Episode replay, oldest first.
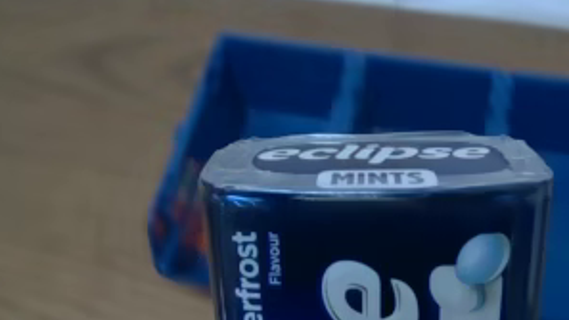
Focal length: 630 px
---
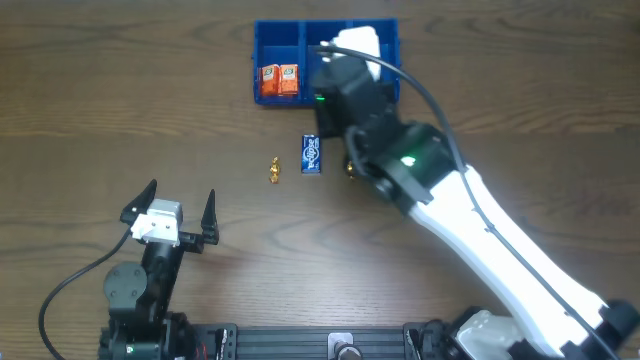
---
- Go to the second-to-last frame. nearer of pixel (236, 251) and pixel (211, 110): Pixel (236, 251)
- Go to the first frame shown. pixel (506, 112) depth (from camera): 40 cm
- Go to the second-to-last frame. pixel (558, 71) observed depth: 50 cm
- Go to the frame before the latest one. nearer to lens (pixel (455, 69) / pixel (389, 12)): Pixel (455, 69)
